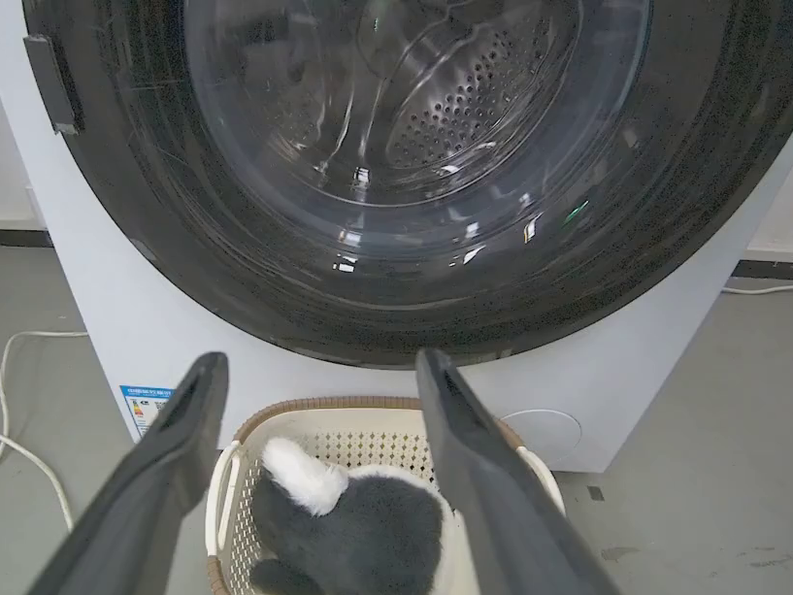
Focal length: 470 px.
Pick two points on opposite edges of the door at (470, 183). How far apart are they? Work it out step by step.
True span ≈ 46.6 cm
Endpoints: (89, 183), (757, 183)
Span in pixels = 757 - 89 = 668 px
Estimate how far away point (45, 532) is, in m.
0.56
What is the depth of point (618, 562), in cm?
53.8
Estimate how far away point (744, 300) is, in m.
0.93
